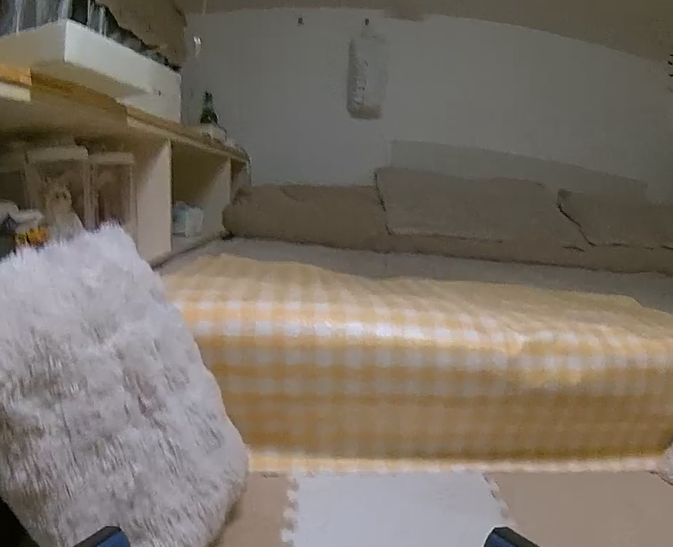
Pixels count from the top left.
How far back from the lens is the point at (512,163)? 209.7 centimeters
Which has the larger distance to the camera, the point at (643,346) or the point at (172,270)? The point at (172,270)
Give the 3D distance separating the point at (512,163) and the point at (643,346). 153.1 centimeters
What distance separates the point at (85,434) from the camera? 40.2 centimeters
Estimate depth: the point at (246,147). 207.0 centimeters
